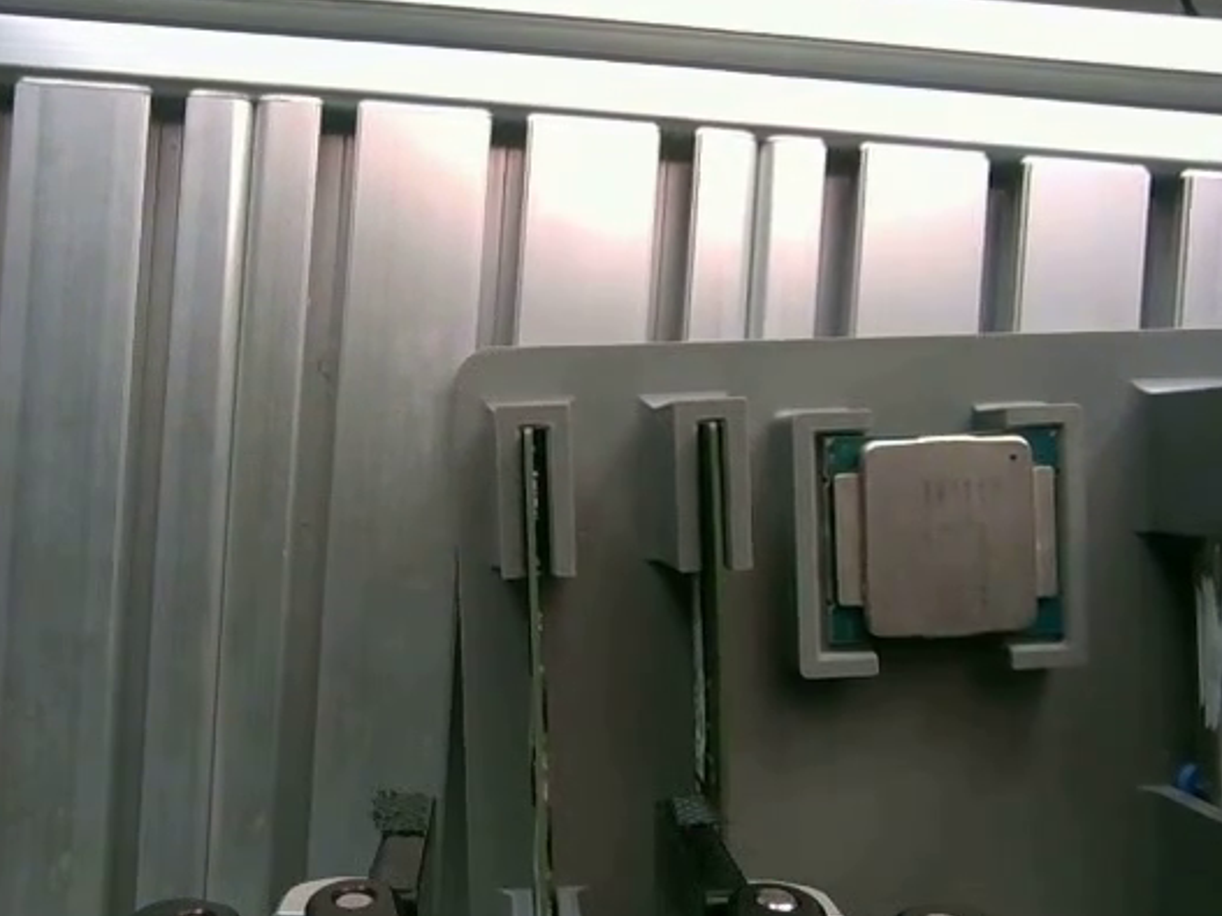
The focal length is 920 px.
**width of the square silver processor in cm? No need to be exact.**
4

